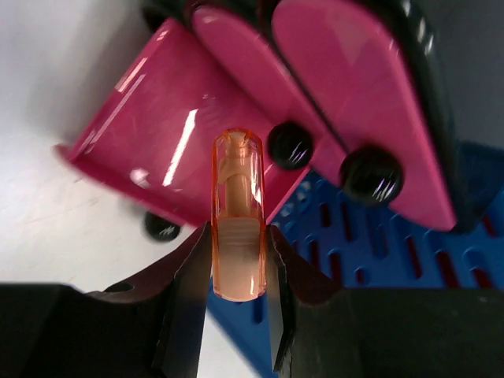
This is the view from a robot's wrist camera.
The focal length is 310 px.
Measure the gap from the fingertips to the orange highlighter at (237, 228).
Estimated at 1.1 cm.
